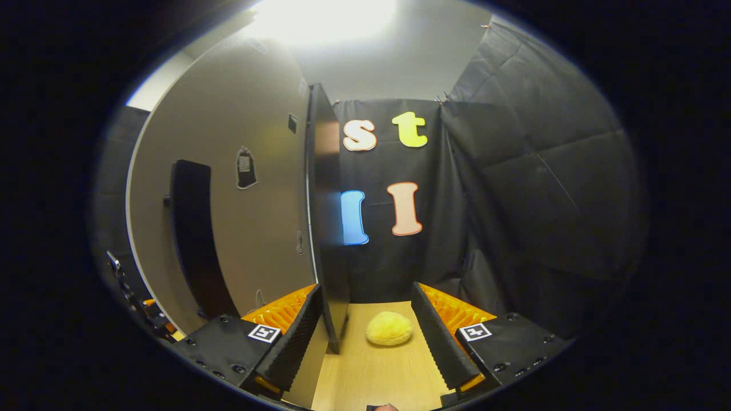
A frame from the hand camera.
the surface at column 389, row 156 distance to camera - 0.88 m
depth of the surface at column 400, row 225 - 0.86 m
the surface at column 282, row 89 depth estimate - 0.22 m
